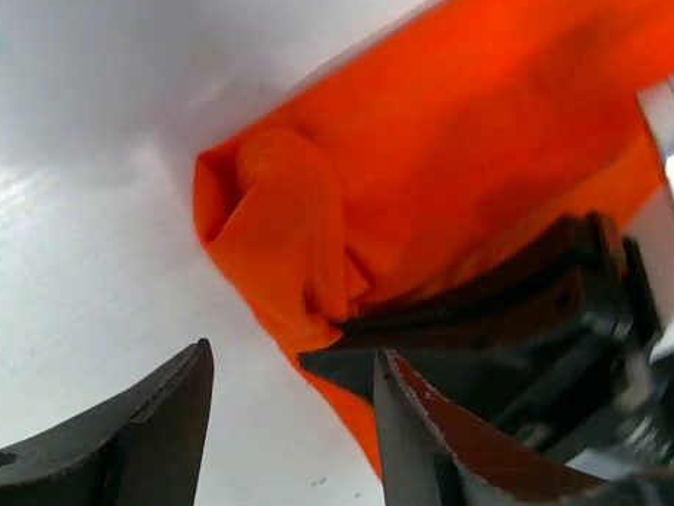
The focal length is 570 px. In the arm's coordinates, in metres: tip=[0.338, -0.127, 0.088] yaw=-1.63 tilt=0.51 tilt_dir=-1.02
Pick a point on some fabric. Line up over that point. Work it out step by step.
Fabric: at (487, 120)
Where the gripper would land: (231, 262)
Gap right in the picture ≈ 0.114 m
Gap up in the picture ≈ 0.028 m
Picture right, in the arm's axes = (cos(yaw), sin(yaw)) = (cos(-1.63), sin(-1.63)) = (-0.059, -0.998)
Picture up, in the arm's axes = (-sin(yaw), cos(yaw)) = (0.998, -0.059)
Move = gap right × picture right + gap up × picture up = 0.114 × (-0.059, -0.998) + 0.028 × (0.998, -0.059) = (0.021, -0.115) m
New position = tip + move = (0.338, -0.127) + (0.021, -0.115) = (0.359, -0.242) m
Length of the move = √(0.021² + (-0.115)²) = 0.117 m
Lined up before moving (within 0.02 m)? 0.117 ≥ 0.02, so no
